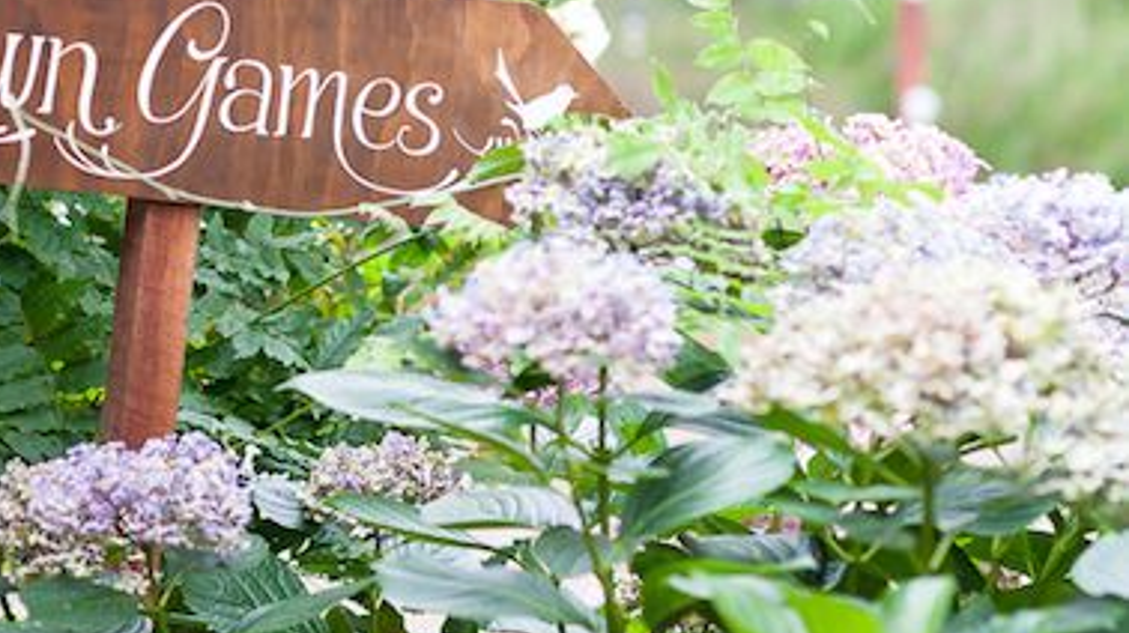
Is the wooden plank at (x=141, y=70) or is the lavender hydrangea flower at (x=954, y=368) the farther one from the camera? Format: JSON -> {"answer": "wooden plank"}
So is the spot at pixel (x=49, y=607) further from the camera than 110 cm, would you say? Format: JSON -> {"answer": true}
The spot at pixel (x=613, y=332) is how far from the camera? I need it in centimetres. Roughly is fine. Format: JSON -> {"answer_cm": 205}
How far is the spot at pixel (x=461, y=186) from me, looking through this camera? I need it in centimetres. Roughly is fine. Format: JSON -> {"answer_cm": 238}
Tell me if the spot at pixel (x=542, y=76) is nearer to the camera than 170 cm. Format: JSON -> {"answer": false}
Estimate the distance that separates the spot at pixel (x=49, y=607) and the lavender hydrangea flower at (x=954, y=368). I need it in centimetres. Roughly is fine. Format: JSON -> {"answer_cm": 53}
